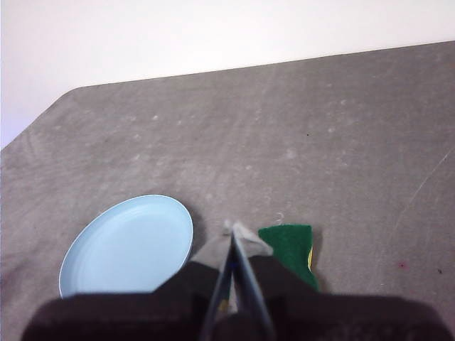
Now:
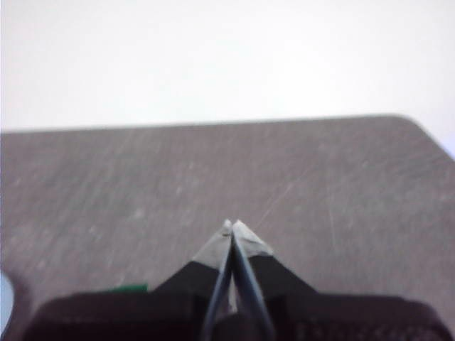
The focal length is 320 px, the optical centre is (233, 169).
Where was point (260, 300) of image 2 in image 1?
on the gripper
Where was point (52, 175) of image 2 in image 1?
[206, 116]
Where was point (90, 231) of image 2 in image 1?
[247, 169]
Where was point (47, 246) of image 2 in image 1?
[212, 181]
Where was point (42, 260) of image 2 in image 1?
[209, 193]
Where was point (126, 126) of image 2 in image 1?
[268, 63]
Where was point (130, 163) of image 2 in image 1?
[276, 102]
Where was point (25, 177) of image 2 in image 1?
[184, 119]
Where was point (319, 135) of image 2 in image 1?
out of view
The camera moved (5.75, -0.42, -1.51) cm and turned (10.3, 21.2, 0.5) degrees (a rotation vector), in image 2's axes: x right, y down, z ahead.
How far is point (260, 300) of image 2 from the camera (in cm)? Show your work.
In image 1: it moves with the camera, so can't triangulate
Depth ≈ 7.9 cm
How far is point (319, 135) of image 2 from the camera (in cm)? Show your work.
In image 1: out of view, so can't triangulate
Depth ≈ 77.1 cm
